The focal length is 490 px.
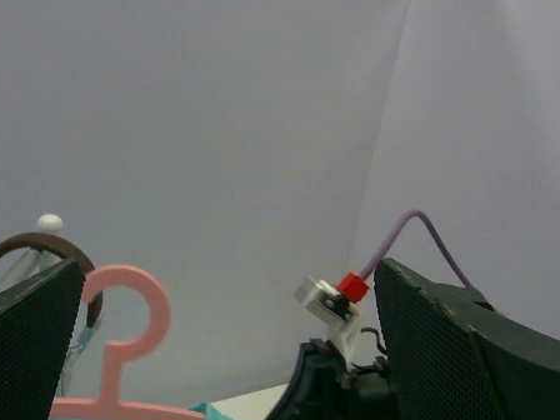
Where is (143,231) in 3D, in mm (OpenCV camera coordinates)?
(-242, 39, 846)

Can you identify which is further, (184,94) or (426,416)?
(184,94)

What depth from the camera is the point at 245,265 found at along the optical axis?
101.5 cm

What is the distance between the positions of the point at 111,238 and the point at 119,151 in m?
0.149

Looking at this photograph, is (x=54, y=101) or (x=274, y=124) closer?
(x=54, y=101)

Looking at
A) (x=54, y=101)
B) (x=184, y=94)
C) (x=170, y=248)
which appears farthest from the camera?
(x=170, y=248)

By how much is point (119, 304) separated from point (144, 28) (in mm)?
473

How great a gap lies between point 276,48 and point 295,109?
0.128 meters

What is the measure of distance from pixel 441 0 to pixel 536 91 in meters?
0.295

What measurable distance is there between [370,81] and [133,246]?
0.622 metres

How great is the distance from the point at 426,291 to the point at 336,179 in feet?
3.271

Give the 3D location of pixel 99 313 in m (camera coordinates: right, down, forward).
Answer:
(-0.218, 0.124, 0.573)

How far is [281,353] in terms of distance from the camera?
3.831ft

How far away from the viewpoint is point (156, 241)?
86.9 cm

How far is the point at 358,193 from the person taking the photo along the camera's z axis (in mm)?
1165

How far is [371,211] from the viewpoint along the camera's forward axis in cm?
116.8

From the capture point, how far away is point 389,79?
1120 millimetres

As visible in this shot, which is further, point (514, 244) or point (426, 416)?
point (514, 244)

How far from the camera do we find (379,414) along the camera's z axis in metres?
0.400

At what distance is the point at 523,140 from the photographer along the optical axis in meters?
0.902

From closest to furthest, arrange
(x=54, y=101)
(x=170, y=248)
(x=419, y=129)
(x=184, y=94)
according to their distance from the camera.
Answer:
(x=54, y=101) → (x=184, y=94) → (x=170, y=248) → (x=419, y=129)

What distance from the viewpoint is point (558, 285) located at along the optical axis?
85.7 centimetres

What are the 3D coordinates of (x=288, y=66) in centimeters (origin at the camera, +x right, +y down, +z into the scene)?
(1.5, -27.4, 93.8)
